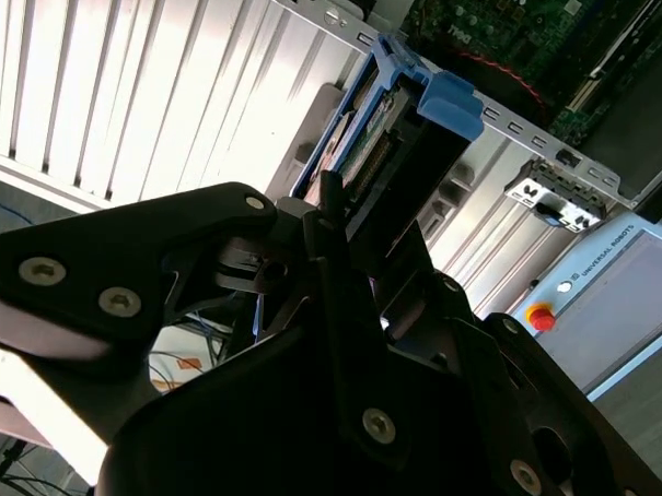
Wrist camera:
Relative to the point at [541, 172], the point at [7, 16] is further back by 6.9 cm.
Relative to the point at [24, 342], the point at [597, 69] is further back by 30.2 cm.
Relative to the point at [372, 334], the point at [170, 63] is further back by 38.1 cm.
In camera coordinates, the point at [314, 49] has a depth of 45.1 cm.
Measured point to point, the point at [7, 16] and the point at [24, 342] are 54.3 cm apart.
